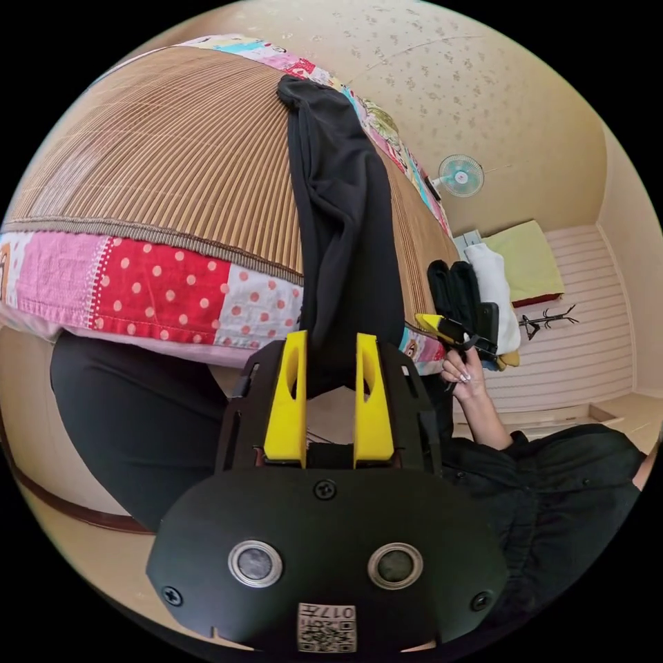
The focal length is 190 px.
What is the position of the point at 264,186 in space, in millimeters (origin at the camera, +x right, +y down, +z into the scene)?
(-90, -193, 193)

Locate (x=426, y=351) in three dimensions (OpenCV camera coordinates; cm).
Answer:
(26.5, 3.7, 52.9)

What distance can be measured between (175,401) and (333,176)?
1.238 ft

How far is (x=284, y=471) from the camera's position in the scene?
1.96 inches

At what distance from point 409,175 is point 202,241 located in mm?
1223

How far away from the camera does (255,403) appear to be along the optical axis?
7.6 centimetres

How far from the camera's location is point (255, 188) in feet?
0.60

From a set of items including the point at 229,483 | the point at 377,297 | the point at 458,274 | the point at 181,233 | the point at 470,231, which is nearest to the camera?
the point at 229,483

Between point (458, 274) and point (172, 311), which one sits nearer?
point (172, 311)

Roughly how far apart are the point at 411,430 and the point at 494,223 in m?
2.90

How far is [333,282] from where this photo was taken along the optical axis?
0.23m

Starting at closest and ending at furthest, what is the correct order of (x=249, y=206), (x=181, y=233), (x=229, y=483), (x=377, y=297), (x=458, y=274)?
(x=229, y=483) < (x=181, y=233) < (x=249, y=206) < (x=377, y=297) < (x=458, y=274)

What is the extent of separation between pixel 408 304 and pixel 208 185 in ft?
1.50

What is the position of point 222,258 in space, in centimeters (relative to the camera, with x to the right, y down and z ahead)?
(-10.5, -7.4, 15.5)

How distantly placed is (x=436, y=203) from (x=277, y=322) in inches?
66.56

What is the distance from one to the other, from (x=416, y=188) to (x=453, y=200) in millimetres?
1165

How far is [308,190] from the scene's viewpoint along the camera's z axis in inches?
9.24

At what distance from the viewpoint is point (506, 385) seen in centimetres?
188.2

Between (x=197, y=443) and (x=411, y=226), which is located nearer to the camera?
(x=197, y=443)

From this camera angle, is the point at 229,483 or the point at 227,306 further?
the point at 227,306

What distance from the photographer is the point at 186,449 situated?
4.91 inches

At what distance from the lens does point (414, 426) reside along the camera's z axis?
69mm

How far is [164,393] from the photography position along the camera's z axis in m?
0.13
